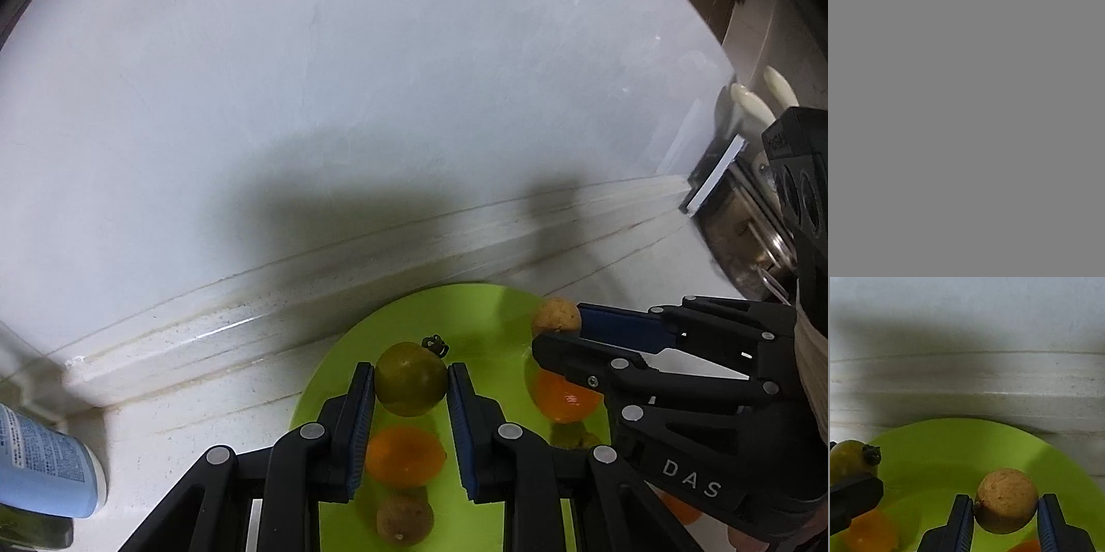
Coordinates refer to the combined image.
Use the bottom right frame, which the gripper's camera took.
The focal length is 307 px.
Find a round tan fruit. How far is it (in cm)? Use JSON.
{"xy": [1005, 500], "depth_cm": 11.2}
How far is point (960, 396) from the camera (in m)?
0.185
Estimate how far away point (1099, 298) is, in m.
0.127
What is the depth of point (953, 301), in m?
0.140
